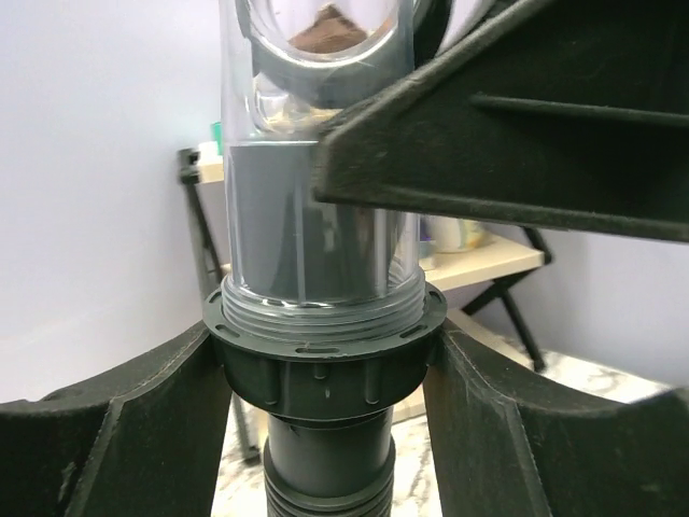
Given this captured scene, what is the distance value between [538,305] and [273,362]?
0.84m

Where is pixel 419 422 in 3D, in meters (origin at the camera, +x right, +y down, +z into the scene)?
(0.112, 0.249, 0.657)

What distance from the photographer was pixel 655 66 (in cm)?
8.7

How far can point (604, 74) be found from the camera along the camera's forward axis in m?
0.09

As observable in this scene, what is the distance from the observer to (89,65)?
553 mm

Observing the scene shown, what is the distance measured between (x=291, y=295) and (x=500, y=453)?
5.5 centimetres

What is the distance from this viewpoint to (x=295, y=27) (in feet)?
0.29

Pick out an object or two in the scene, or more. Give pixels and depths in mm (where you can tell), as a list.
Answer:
- ribbed hose (323, 499): 127 mm
- black collar nut (323, 360): 95 mm
- clear fitting (312, 215)

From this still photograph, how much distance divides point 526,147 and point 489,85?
0.01 meters

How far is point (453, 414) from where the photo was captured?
3.93 inches

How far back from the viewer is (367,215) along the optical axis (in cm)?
9.7

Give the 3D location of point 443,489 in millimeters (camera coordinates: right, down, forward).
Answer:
(26, 61, 113)

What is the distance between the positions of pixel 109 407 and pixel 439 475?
0.287ft

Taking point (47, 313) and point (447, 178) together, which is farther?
point (47, 313)

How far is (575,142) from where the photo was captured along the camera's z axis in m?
0.09

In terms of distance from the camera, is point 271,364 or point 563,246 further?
point 563,246

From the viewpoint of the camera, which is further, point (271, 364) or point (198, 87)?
point (198, 87)

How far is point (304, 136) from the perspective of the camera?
93mm
